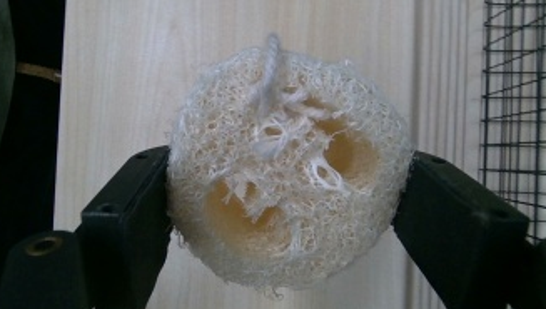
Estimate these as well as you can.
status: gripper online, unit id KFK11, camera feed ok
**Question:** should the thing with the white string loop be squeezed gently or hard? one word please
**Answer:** gently

**Question:** Give the depth of point (79, 14) relative to the camera.
**Answer:** 8.4in.

**Question:** Please report the distance between the lens and the loofah at (284, 169).
**Answer:** 2.8in.

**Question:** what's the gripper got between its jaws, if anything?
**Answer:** it's holding a pale, fibrous loofah slice.

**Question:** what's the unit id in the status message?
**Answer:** the unit id is KFK11.

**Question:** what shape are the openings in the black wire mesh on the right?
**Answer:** the openings in the mesh are rectangular.

**Question:** Point (313, 207) and the loofah at (284, 169): distance?
**Answer:** 0.4in.

